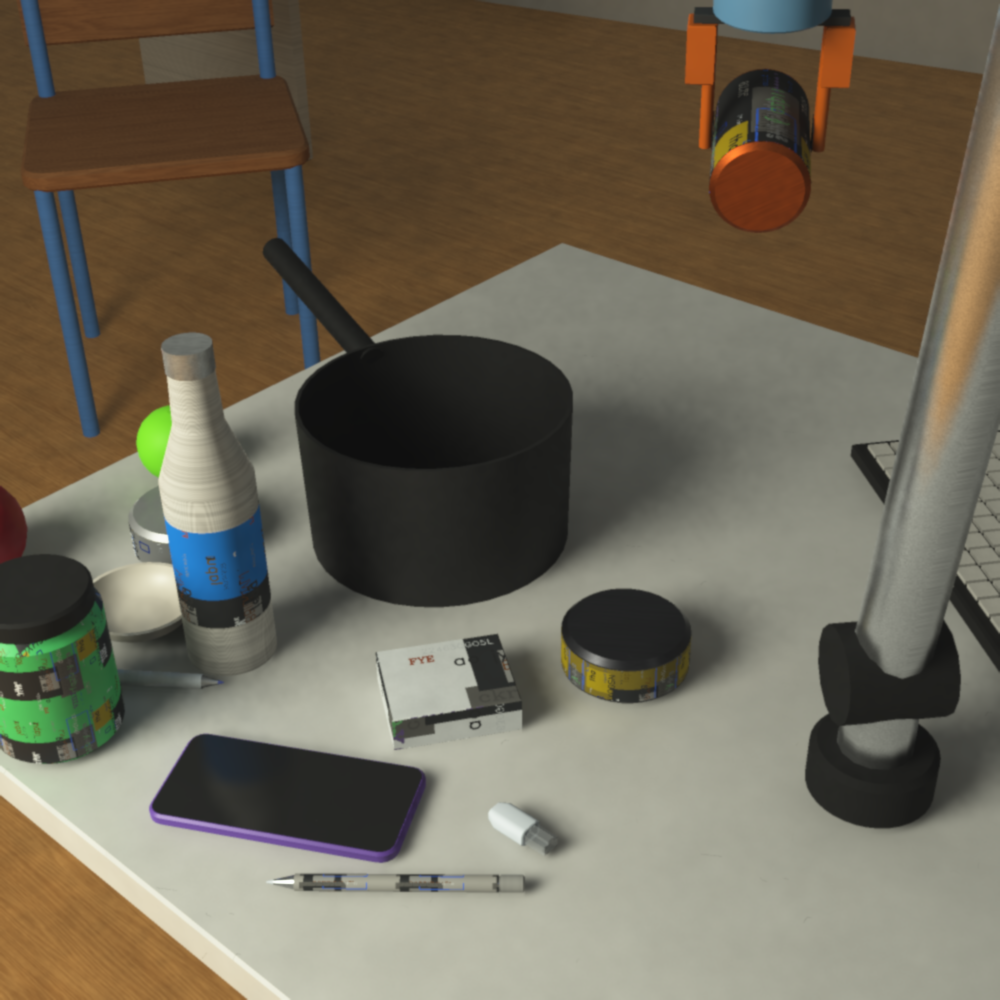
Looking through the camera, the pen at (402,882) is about 0.802 m away.
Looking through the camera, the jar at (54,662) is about 0.853 m away.
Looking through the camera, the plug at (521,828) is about 0.829 m away.
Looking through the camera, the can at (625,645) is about 0.930 m away.
